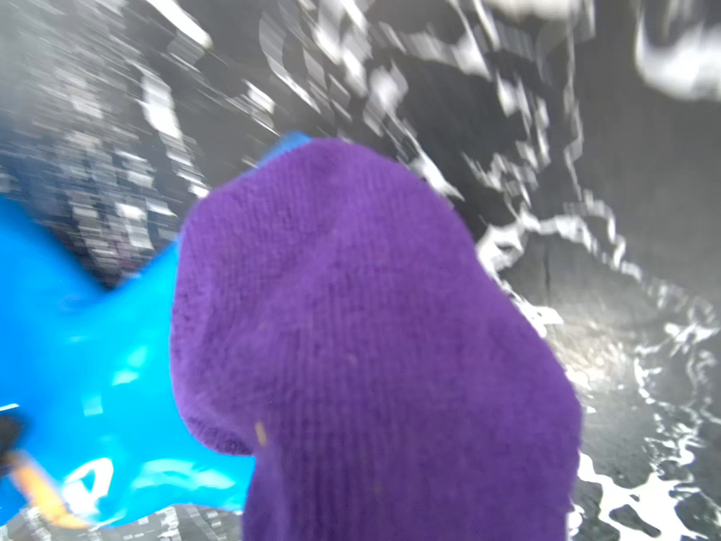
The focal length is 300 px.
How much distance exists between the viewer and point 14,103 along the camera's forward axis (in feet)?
0.80

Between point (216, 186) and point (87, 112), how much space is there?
0.418 ft

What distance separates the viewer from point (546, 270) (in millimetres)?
124

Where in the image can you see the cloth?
(356,328)

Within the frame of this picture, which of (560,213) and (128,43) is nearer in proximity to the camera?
(560,213)

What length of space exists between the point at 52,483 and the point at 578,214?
0.32m

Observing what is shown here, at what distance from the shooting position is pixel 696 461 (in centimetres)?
11.7

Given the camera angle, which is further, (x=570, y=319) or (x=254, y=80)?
(x=254, y=80)

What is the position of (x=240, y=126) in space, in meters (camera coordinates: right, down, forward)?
(-0.066, -0.074, 0.166)

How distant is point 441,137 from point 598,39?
57 millimetres

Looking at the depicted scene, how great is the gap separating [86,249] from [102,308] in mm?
89

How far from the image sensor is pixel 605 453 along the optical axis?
0.13 meters

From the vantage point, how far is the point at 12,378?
183 millimetres

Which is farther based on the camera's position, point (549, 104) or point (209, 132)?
point (209, 132)

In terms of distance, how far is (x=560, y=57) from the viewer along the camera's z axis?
11.0cm

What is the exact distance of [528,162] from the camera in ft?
0.39

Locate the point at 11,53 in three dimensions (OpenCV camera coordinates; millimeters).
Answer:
(-273, -159, 233)

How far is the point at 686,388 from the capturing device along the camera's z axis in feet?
0.37
